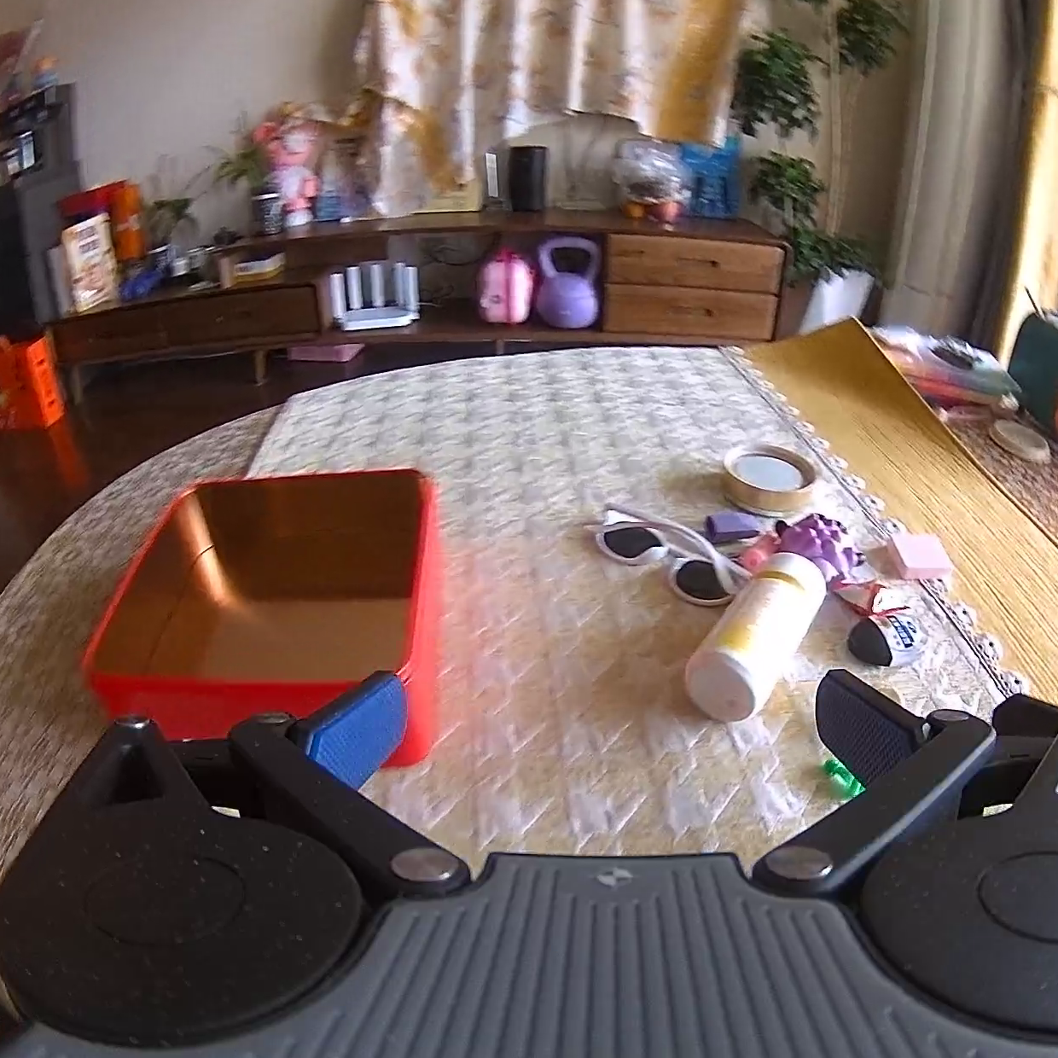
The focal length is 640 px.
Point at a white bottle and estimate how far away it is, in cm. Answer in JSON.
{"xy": [735, 669], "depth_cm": 30.2}
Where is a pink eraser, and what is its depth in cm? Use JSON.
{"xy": [920, 557], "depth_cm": 43.8}
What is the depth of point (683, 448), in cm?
55.0
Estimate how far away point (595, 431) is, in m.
0.55
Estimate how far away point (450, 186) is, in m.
1.67
